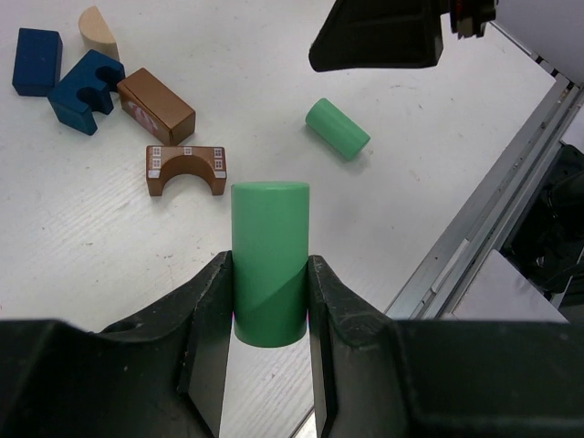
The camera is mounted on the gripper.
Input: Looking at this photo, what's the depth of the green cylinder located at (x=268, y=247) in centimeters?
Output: 12.4
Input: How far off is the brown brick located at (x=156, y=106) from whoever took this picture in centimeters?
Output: 28.6
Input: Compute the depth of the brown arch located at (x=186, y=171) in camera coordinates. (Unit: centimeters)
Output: 29.9
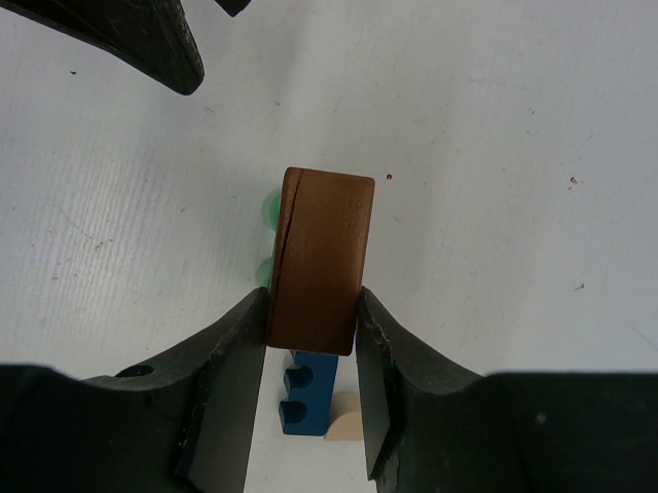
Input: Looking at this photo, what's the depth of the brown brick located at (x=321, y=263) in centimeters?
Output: 13.0
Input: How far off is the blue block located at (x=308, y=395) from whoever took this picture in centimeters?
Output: 26.8
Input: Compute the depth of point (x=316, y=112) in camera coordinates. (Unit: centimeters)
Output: 27.7
